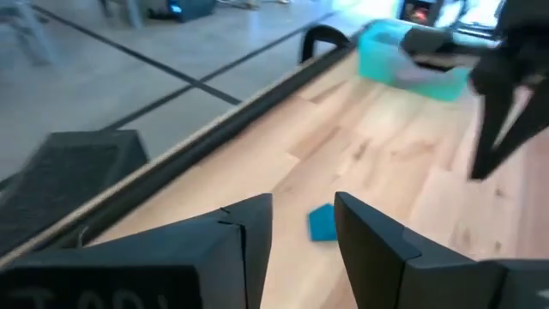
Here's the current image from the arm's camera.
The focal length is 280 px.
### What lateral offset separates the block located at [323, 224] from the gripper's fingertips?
Right by 3.4 cm.

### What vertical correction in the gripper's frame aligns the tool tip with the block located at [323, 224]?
Down by 9.6 cm.

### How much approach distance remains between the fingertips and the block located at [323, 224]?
Approx. 13.2 cm.

